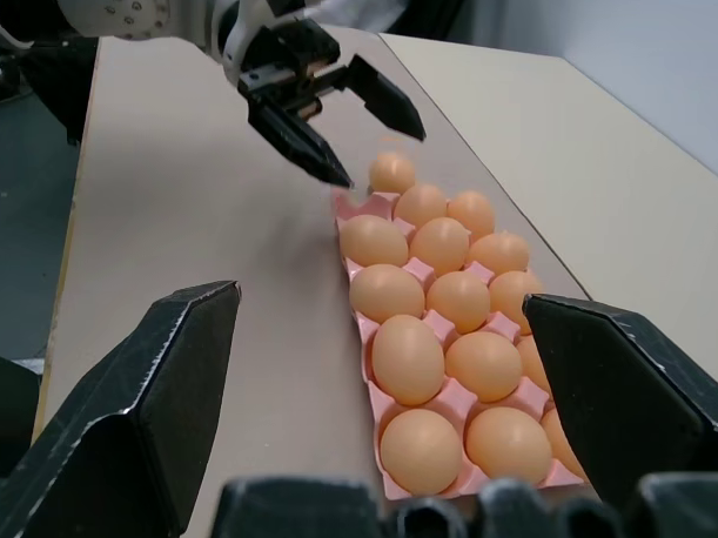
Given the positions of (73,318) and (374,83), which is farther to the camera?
(374,83)

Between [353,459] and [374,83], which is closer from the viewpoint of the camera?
[353,459]

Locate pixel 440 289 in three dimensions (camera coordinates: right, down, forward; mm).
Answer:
(50, 12, 286)

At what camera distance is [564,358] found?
3.45 inches

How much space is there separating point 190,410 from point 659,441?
6.7cm

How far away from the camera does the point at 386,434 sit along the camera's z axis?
0.733ft

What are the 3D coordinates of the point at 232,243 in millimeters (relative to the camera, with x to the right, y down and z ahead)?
(-90, -18, 331)

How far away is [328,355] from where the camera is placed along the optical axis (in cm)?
28.4

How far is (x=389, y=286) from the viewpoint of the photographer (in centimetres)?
27.0

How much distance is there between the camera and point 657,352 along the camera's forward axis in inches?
2.65

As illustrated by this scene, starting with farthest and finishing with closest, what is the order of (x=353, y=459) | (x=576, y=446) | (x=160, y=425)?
1. (x=353, y=459)
2. (x=576, y=446)
3. (x=160, y=425)

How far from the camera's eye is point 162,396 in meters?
0.061

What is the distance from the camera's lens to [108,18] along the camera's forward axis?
277 millimetres

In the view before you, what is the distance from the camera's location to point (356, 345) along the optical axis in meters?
0.295

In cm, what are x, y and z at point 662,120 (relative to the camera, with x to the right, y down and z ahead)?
(46.7, -22.9, 71.8)

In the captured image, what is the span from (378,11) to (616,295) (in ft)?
2.810

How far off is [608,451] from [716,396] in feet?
0.063

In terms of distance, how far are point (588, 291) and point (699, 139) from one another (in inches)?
18.19

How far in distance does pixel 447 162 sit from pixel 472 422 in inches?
12.36

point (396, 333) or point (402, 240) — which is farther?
point (402, 240)

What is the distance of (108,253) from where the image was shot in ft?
0.985

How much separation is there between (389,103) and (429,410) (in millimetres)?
210

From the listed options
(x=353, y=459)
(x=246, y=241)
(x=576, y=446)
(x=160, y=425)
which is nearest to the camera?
(x=160, y=425)
